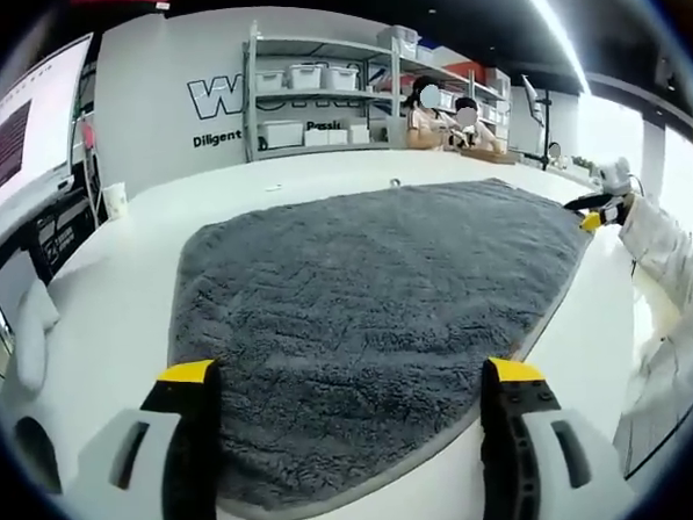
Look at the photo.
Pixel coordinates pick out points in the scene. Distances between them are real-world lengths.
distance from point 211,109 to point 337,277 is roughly 270.8 centimetres
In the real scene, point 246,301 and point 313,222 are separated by 14.7 centimetres, point to point.
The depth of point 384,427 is 8.7 centimetres.
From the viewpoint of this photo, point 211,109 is 190.6 centimetres away.
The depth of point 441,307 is 15.5 centimetres.
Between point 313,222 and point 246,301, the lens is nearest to point 246,301.
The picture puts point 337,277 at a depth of 18.7 centimetres.
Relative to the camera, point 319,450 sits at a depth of 7.8 centimetres.
